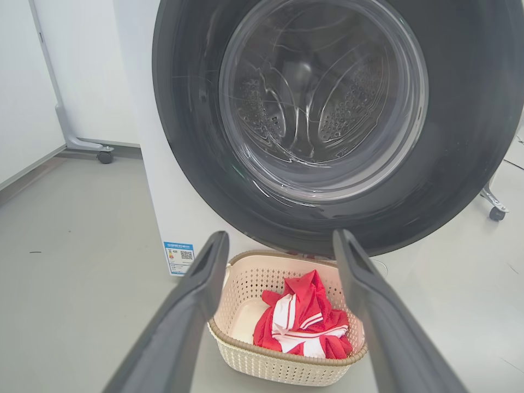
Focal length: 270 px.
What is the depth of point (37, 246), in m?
0.69
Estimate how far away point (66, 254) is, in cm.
67.6
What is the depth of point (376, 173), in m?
0.44
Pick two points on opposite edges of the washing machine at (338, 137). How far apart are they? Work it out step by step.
Physical span ≈ 52.5 cm
Opposite edges: (140, 137), (512, 137)
Span in pixels = 512 − 140 = 372 px
